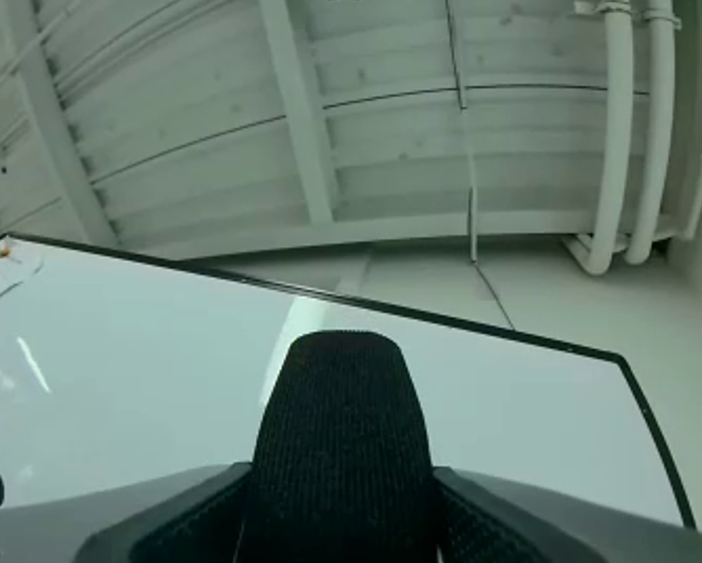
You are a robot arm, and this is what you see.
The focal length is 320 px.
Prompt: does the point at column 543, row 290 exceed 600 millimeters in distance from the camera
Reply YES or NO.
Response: YES

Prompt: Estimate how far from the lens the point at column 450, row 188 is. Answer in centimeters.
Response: It's roughly 142.2 centimeters from the lens.

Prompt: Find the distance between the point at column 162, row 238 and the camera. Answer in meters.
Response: Somewhere near 1.910 meters.

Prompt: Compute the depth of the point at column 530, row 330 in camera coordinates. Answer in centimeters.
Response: 92.4 centimeters or so.

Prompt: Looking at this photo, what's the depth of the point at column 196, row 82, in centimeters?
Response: Roughly 135.7 centimeters.

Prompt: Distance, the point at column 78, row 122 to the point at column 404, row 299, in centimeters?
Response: 224.2 centimeters or so.

